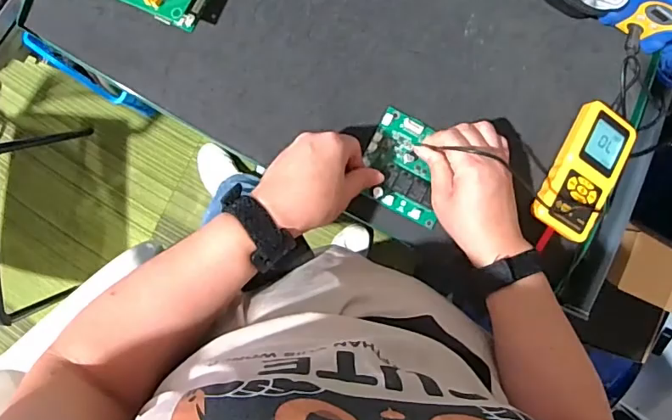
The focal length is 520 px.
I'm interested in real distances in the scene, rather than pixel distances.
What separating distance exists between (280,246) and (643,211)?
2.909 feet

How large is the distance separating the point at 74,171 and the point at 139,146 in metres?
0.221

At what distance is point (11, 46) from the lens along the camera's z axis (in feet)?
3.558

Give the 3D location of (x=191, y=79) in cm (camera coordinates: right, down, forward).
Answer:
(-14.5, -12.7, 49.4)

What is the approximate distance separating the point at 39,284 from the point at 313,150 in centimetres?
125.1

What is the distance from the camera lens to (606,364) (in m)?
0.956

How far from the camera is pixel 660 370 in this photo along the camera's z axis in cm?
106.8

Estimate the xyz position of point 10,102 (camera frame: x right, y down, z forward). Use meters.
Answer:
(-0.941, -0.280, 1.260)

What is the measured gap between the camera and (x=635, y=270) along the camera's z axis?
2.003ft

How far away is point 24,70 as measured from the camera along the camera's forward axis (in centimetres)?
127.2

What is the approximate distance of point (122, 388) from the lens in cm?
31.2

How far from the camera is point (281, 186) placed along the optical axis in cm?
39.9

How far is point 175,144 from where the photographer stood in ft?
4.321

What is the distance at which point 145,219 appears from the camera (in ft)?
4.355

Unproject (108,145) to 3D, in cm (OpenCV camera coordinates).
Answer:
(-61.9, -16.2, 130.9)
